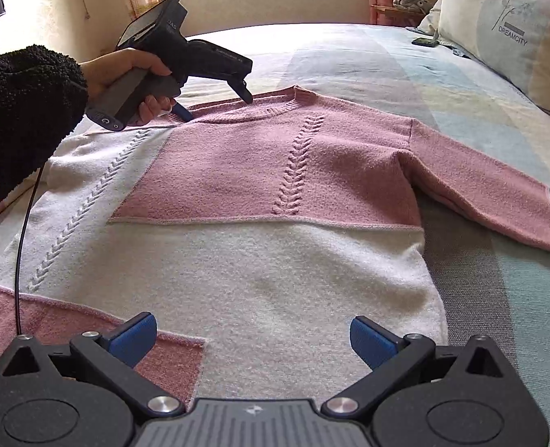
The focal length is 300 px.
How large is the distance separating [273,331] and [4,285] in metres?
0.286

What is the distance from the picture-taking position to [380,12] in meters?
1.383

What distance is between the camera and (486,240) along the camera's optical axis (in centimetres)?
20.9

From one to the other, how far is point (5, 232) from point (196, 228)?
297 mm

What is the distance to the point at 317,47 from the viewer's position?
70.8cm

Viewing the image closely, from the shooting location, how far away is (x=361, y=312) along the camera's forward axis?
177mm

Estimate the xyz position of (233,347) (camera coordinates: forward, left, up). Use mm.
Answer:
(169, 24, -74)

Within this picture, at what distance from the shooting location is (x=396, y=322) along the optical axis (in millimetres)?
167

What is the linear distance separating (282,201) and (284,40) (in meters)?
0.821

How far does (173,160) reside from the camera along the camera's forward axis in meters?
0.333

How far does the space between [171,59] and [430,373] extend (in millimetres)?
349

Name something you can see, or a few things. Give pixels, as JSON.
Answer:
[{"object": "thin black cable", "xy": [23, 231]}]

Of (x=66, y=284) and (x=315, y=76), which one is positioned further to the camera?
(x=315, y=76)

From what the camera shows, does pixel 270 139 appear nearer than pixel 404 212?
No

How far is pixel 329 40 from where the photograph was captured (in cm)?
79.6

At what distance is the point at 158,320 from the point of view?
7.30 inches

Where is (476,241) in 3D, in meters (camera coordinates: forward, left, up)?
(0.210, -0.167, -0.011)
